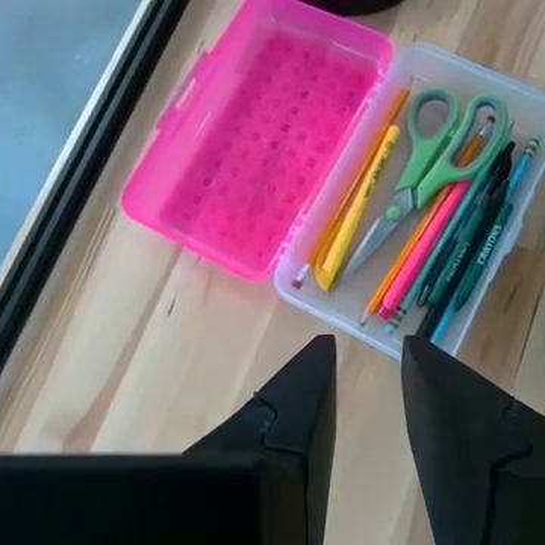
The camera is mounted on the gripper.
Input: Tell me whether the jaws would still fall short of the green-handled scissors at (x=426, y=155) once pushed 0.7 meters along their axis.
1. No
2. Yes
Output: 1
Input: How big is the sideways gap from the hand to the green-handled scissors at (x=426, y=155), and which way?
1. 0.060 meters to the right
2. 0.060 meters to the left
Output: 1
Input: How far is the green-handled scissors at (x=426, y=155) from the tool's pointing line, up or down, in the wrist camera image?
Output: 0.016 meters up
